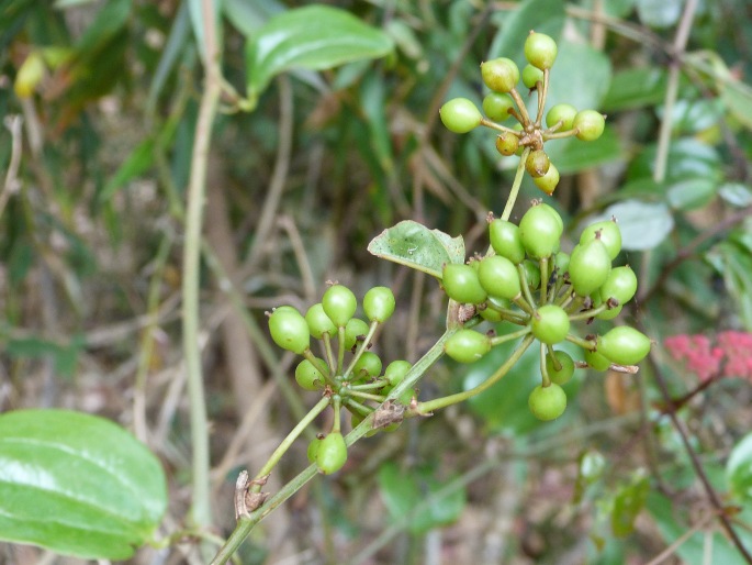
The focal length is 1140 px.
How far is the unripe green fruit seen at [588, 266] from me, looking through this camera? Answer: ~7.0 inches
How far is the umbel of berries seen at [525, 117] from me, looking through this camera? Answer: ~7.5 inches
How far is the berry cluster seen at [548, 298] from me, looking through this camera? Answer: ~7.5 inches
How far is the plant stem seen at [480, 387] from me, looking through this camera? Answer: ~7.0 inches
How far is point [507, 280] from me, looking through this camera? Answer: ~6.9 inches
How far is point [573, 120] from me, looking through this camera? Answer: ~7.8 inches
